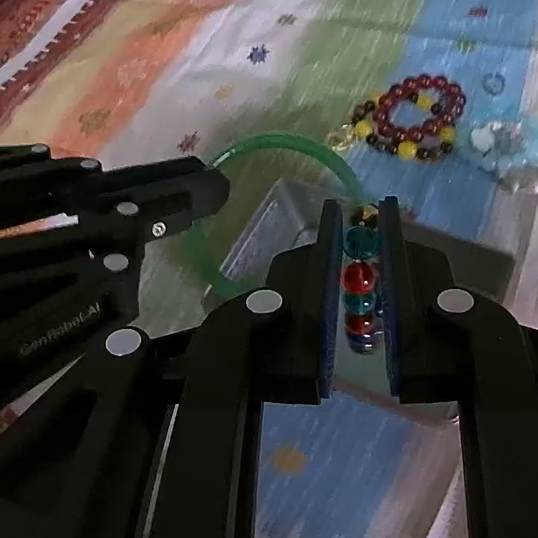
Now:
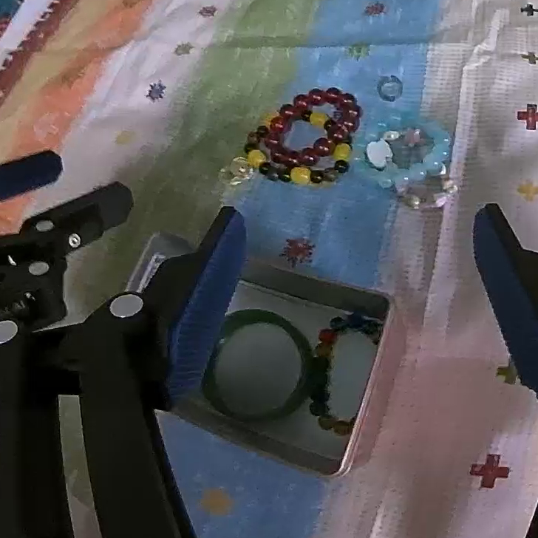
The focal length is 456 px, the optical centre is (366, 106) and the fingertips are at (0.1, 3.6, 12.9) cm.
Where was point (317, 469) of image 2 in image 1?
[413, 418]
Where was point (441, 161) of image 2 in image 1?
out of view
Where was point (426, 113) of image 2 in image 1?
[526, 110]
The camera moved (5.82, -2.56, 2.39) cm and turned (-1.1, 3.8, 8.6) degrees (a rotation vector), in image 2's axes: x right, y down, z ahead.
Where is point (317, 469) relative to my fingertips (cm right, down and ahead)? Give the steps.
Same point in image 1: (413, 418)
Lens distortion: too large to triangulate
Estimated depth ≈ 14.6 cm
Right of the camera ≈ -2.1 cm
Down from the camera ≈ 15.3 cm
Offset = (right, down, depth) - fingertips = (-2.1, 15.3, 14.6) - (0.1, 3.6, 12.9) = (-2.2, 11.7, 1.7) cm
Between the fingers? no
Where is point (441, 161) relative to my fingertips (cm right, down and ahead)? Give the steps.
Same point in image 1: out of view, so can't triangulate
Estimated depth ≈ 29.9 cm
Right of the camera = (x - centre x) · depth / focal length = (441 - 366) · 29.9 / 456 = 4.9 cm
Down from the camera = (y - centre y) · depth / focal length = (161 - 106) · 29.9 / 456 = 3.6 cm
Offset = (right, down, depth) - fingertips = (4.9, 3.6, 29.9) - (0.1, 3.6, 12.9) = (4.8, 0.0, 17.0) cm
Between the fingers? no
